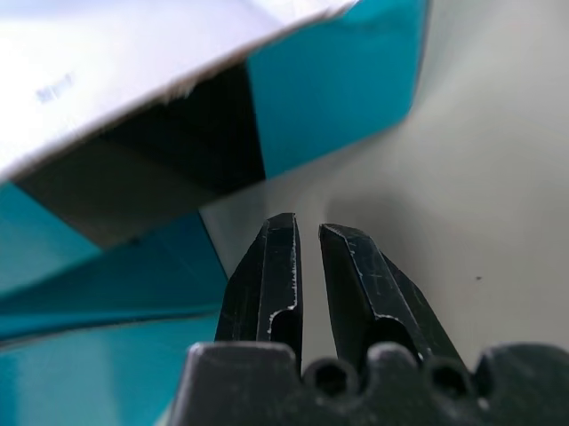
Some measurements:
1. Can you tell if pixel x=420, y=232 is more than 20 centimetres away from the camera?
Nope.
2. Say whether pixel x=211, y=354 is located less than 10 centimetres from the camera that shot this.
Yep.
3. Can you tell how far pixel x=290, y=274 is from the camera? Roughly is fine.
Pixel x=290, y=274 sits about 7 centimetres away.
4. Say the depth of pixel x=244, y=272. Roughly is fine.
Roughly 7 centimetres from the viewpoint.
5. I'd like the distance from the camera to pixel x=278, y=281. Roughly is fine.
Looks like 7 centimetres.
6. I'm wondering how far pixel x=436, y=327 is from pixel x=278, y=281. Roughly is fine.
3 centimetres or so.
